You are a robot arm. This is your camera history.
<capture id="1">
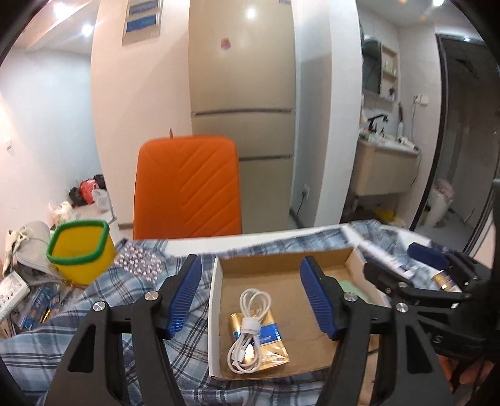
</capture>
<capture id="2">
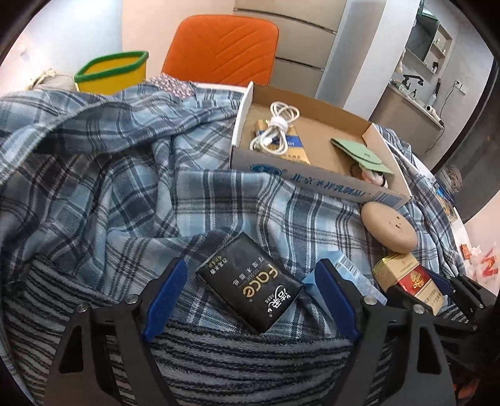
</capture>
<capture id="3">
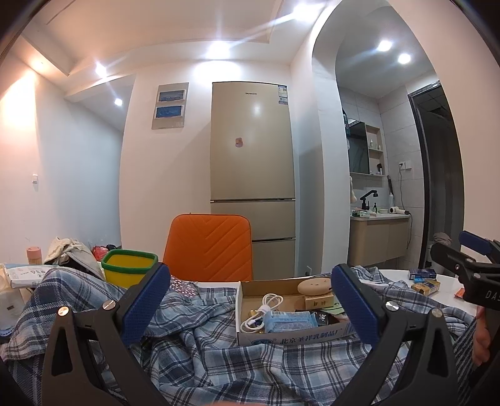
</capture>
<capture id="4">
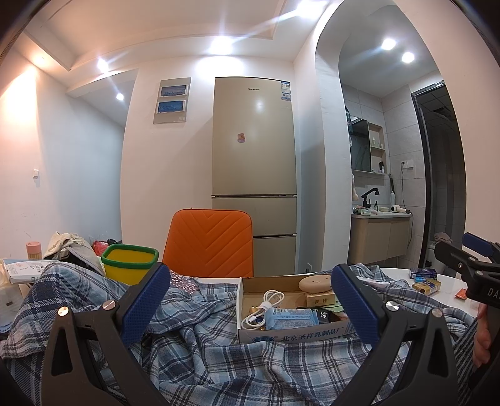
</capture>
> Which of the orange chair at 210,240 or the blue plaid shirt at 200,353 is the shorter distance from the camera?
The blue plaid shirt
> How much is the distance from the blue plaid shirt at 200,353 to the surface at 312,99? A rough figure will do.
Approximately 170 centimetres
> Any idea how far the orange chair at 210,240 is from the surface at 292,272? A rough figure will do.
Approximately 72 centimetres
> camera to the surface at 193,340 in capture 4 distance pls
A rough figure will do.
Approximately 22 centimetres
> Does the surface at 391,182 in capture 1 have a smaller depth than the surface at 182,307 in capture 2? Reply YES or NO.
NO
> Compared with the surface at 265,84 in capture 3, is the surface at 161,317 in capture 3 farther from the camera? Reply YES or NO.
NO
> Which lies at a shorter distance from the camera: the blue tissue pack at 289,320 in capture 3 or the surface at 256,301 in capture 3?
The blue tissue pack at 289,320 in capture 3
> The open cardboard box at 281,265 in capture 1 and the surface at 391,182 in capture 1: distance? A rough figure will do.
Approximately 151 centimetres
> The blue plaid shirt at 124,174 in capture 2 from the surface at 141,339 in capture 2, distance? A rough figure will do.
Approximately 16 centimetres
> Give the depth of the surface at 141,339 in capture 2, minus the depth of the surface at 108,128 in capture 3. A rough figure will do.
-250 centimetres
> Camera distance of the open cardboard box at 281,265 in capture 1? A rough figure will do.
Approximately 30 centimetres
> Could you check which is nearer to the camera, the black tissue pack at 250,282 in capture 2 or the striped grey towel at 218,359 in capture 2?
The striped grey towel
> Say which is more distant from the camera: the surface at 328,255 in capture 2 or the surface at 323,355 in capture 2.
The surface at 328,255 in capture 2
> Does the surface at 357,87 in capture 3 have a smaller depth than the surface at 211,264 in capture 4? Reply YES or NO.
NO
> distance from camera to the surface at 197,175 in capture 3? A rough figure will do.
Approximately 159 centimetres
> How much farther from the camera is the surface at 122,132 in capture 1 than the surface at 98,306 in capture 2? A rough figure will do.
109 centimetres
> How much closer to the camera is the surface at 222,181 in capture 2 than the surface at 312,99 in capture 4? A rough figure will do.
118 centimetres
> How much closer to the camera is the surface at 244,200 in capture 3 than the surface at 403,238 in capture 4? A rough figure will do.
26 centimetres
